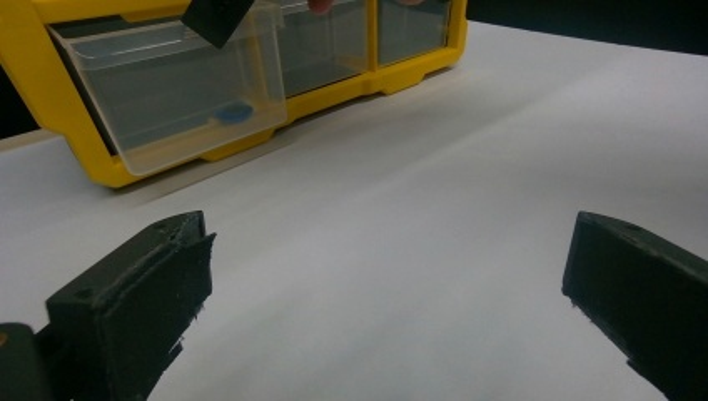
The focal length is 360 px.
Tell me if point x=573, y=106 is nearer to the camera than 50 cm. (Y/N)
Y

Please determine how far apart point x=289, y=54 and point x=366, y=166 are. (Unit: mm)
118 mm

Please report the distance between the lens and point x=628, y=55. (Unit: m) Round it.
0.45 m

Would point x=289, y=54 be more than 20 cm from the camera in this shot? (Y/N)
Y

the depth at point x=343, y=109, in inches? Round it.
14 in

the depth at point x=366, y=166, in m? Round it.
0.27 m

